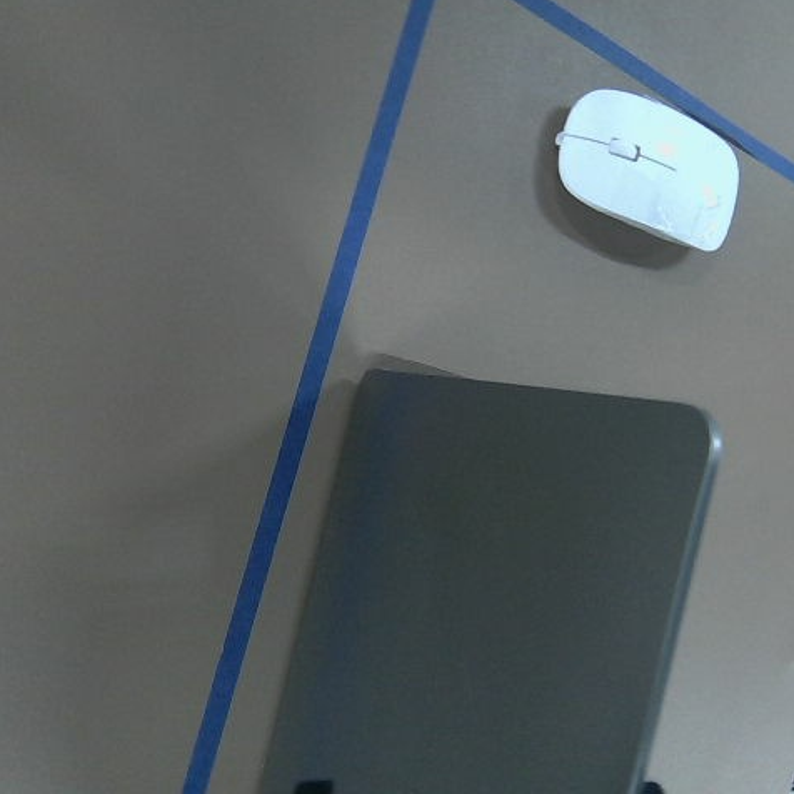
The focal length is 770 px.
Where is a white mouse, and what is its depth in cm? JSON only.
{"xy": [636, 160], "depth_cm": 36.8}
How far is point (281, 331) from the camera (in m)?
0.32
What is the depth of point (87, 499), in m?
0.29
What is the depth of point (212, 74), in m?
0.29
